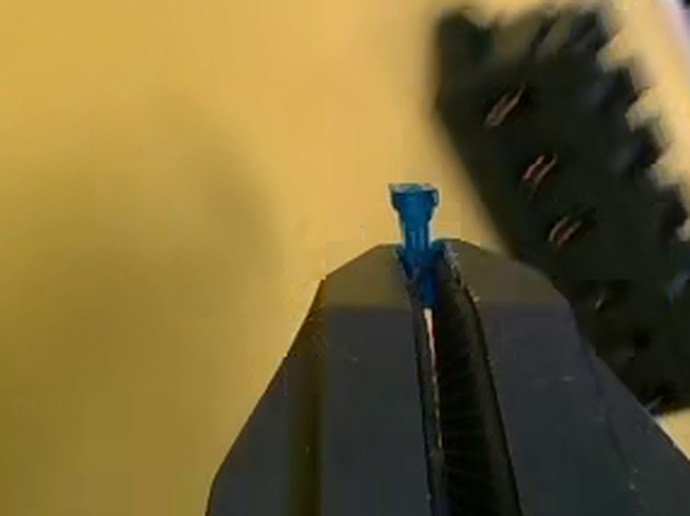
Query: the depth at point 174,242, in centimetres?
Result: 11.6 cm
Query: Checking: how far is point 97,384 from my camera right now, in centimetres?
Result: 10.0 cm
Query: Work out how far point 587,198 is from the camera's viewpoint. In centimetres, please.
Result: 19.8 cm
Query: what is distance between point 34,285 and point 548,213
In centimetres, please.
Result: 12.8 cm
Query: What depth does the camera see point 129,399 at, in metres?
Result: 0.103 m
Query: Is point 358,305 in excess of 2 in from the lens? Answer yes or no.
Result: yes
